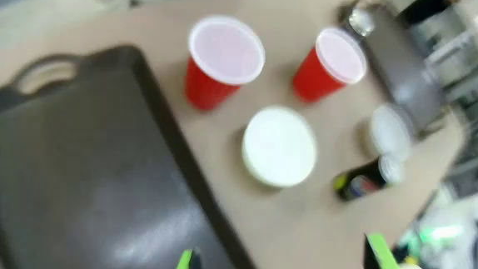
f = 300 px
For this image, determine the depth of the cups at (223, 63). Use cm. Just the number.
39.4
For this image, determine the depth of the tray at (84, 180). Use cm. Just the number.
32.2
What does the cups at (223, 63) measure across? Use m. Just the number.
0.092
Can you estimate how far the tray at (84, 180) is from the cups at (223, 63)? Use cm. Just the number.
23.4
